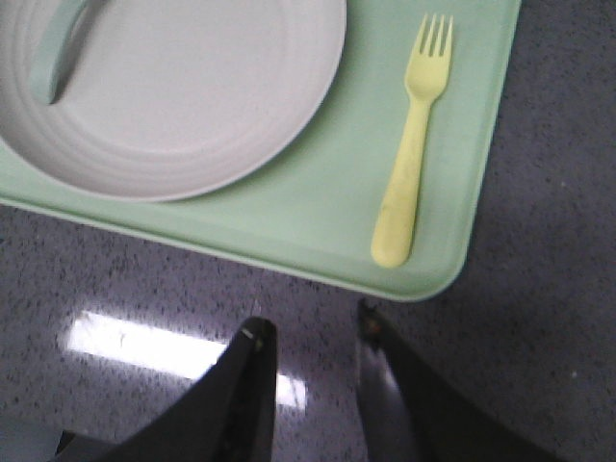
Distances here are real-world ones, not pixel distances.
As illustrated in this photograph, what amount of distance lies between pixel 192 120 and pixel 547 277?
0.761 feet

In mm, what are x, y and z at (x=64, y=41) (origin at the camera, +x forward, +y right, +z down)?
(291, -147, -108)

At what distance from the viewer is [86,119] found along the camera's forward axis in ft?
0.979

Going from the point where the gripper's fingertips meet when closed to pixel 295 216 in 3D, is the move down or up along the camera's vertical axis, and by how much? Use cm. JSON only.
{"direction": "up", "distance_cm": 3.4}

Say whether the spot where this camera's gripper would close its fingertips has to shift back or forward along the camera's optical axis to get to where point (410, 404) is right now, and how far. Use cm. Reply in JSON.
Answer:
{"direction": "back", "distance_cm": 4.3}

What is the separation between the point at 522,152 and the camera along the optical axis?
28.9cm

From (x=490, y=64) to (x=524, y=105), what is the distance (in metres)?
0.033

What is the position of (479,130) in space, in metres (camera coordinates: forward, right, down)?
(0.287, 0.105, -0.054)

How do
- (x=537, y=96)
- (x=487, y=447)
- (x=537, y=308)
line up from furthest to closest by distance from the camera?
1. (x=537, y=96)
2. (x=537, y=308)
3. (x=487, y=447)

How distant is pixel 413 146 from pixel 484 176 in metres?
0.047

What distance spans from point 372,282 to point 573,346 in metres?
0.117

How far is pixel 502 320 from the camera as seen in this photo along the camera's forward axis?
27.3 centimetres

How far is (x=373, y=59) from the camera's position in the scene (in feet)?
0.988

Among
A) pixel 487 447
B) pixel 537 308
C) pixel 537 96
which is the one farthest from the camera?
pixel 537 96

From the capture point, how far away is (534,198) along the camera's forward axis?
0.284 meters

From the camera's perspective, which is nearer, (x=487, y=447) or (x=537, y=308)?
(x=487, y=447)

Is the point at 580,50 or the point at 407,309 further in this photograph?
the point at 580,50

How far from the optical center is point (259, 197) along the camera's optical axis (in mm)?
290

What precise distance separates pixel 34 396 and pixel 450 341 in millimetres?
244

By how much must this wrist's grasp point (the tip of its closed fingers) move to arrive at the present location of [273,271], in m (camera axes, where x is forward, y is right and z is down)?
(0.168, -0.022, -0.001)

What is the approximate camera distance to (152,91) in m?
0.301

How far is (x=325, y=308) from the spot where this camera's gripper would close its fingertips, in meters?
0.164

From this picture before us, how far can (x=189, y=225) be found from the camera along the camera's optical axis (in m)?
0.287

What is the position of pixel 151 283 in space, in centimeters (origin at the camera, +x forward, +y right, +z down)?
(28.7, -9.3, 3.8)

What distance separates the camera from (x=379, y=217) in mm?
280

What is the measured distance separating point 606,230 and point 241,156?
21.8 cm
